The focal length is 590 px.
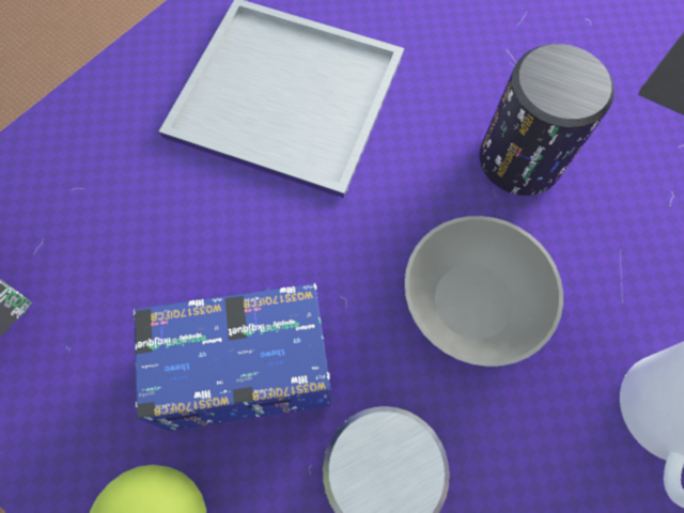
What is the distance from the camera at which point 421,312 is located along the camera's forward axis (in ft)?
1.478

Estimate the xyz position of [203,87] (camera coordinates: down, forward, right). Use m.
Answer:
(-0.157, 0.544, -0.128)

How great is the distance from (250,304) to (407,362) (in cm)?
13.9

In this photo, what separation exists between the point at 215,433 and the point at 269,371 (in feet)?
0.315

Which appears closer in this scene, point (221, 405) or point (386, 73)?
point (221, 405)

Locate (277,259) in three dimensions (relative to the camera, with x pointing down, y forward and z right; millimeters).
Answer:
(2, 484, -53)

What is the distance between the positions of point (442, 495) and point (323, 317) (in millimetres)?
157

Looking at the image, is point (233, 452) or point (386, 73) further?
point (386, 73)

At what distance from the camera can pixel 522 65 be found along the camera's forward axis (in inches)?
16.76

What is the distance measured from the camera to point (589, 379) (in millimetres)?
451

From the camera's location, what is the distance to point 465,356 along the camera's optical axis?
429mm

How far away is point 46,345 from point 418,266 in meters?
0.294

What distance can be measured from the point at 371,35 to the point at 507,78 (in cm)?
13.7

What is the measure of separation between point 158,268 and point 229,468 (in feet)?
0.551

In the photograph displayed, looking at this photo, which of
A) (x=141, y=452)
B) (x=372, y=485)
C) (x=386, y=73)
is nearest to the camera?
(x=372, y=485)

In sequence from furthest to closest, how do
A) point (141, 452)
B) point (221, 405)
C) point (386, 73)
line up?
point (386, 73), point (141, 452), point (221, 405)

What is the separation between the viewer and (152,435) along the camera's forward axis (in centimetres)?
43.0

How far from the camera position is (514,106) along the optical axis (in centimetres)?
42.7

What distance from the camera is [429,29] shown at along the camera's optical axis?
0.578 meters

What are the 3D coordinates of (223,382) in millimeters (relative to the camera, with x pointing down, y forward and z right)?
(79, 368, -74)

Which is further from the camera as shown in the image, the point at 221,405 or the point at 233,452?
the point at 233,452

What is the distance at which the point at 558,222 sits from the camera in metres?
0.501

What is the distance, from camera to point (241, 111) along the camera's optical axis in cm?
53.4
